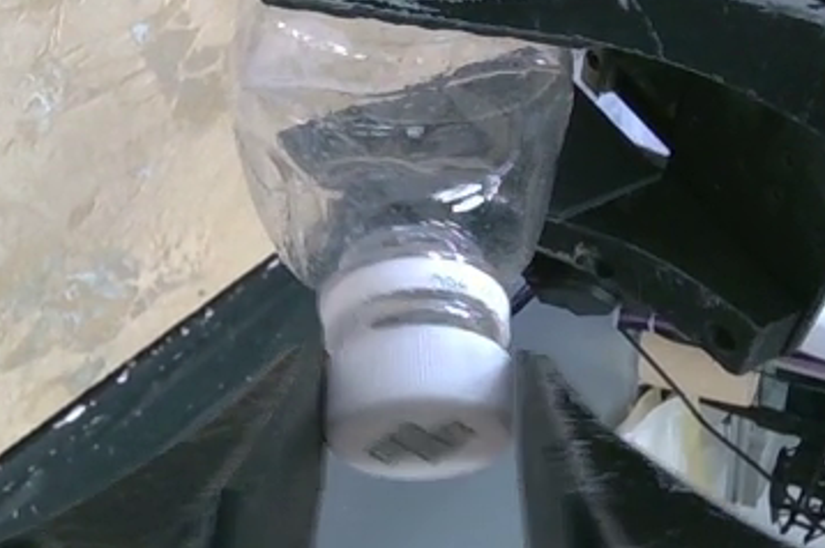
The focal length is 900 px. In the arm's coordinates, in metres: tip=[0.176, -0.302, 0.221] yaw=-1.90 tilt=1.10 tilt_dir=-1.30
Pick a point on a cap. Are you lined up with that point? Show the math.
Cap: at (415, 392)
Spot straight below the gripper: (419, 357)
Offset right in the picture: about -0.016 m
Offset up in the picture: about 0.005 m, ignoring height (the point only appears below the landing spot because of the viewpoint)
Picture right, in the arm's axes = (cos(yaw), sin(yaw)) = (cos(-1.90), sin(-1.90)) = (-0.323, -0.946)
Picture up, in the arm's axes = (-sin(yaw), cos(yaw)) = (0.946, -0.323)
Move = offset right * picture right + offset up * picture up = -0.016 * (-0.323, -0.946) + 0.005 * (0.946, -0.323) = (0.010, 0.014) m
New position = tip + move = (0.176, -0.302) + (0.010, 0.014) = (0.186, -0.288) m
Distance to move = sqrt(0.010^2 + 0.014^2) = 0.017 m
Lined up (within 0.02 m)? 0.017 < 0.02, so yes
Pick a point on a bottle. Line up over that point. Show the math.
Bottle: at (399, 146)
Spot straight below the gripper: (419, 357)
Offset right in the picture: about 0.015 m, ignoring height (the point only appears left of the landing spot because of the viewpoint)
Offset up in the picture: about 0.030 m
Picture right, in the arm's axes = (cos(yaw), sin(yaw)) = (cos(-1.90), sin(-1.90)) = (-0.323, -0.946)
Picture up, in the arm's axes = (-sin(yaw), cos(yaw)) = (0.946, -0.323)
Move = offset right * picture right + offset up * picture up = 0.015 * (-0.323, -0.946) + 0.030 * (0.946, -0.323) = (0.024, -0.024) m
New position = tip + move = (0.176, -0.302) + (0.024, -0.024) = (0.200, -0.326) m
Distance to move = sqrt(0.024^2 + (-0.024)^2) = 0.034 m
Lined up before moving (within 0.02 m)? 0.034 >= 0.02, so no
